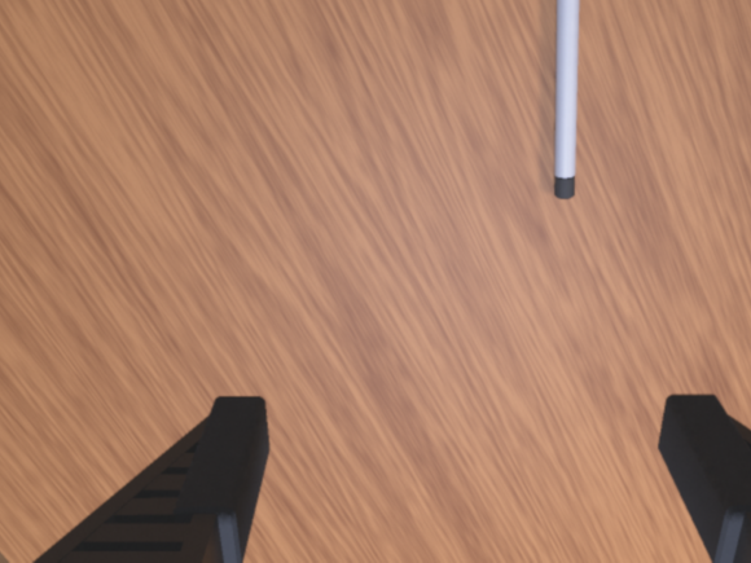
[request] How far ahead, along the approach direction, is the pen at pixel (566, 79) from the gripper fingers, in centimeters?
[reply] Approx. 21.4 centimeters
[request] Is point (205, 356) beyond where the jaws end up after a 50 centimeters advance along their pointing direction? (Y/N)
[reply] N
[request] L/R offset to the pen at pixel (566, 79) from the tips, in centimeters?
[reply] Right by 5.8 centimeters
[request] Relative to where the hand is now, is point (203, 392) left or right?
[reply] Left
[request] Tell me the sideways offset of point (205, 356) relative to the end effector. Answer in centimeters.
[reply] Left by 11.1 centimeters
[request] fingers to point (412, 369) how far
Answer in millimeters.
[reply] Approx. 264 millimeters
